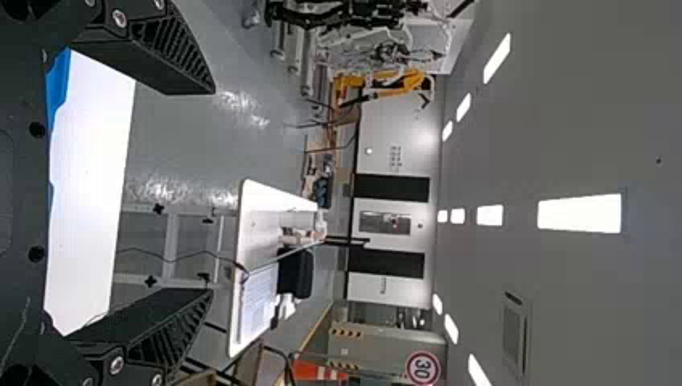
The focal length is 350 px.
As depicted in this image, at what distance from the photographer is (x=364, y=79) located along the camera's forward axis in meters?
6.518

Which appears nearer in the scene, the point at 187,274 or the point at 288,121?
the point at 187,274

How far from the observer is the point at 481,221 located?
567.6 cm

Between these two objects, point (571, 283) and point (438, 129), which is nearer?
point (571, 283)

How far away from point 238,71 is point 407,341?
696.2 cm

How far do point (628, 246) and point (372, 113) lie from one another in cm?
727.2

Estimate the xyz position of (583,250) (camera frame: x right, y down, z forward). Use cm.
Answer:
(190.7, 46.3, 272.4)

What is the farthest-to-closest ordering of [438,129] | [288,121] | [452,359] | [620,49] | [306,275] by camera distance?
1. [438,129]
2. [452,359]
3. [288,121]
4. [620,49]
5. [306,275]

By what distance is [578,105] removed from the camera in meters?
2.977

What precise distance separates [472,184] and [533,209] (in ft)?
9.360

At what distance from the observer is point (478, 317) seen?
17.701 ft

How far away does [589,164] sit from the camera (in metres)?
2.722

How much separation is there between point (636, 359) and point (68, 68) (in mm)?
2919

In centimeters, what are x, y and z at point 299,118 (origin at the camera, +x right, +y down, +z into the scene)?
(-52.9, -93.9, 444.7)

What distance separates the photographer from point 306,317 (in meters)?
6.042

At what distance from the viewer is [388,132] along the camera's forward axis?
899.6cm

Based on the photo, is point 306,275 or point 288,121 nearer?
point 306,275

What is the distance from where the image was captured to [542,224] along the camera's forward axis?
3.370 m

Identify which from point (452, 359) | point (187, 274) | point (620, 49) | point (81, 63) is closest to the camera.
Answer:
point (81, 63)

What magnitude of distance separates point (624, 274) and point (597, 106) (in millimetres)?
1292

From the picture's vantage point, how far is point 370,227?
9282 mm

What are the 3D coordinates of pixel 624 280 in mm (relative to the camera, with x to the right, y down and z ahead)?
(1826, 575, 2220)

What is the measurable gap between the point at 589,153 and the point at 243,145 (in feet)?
9.096
